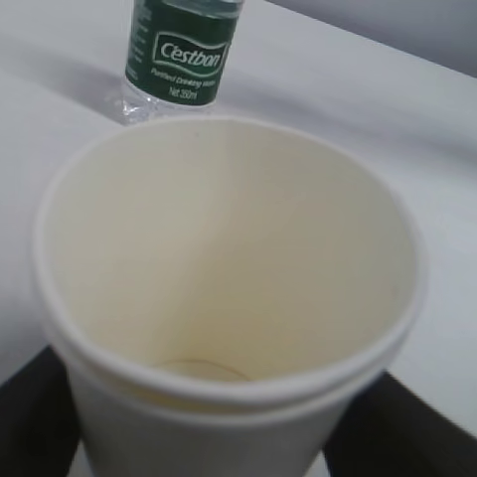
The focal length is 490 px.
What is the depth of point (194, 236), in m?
0.12
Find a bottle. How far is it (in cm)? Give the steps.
Location: (180, 37)
Edge pixels: (126, 61), (225, 61)
Size in pixels = 225 − 126 = 99 px
Actual size ≈ 5.8 cm
Distance = focal length × actual size / size in pixels = 490 × 5.8 / 99 = 28.7 cm
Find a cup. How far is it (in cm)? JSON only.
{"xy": [231, 270], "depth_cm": 12.8}
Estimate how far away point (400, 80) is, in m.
0.51
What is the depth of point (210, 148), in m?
0.11
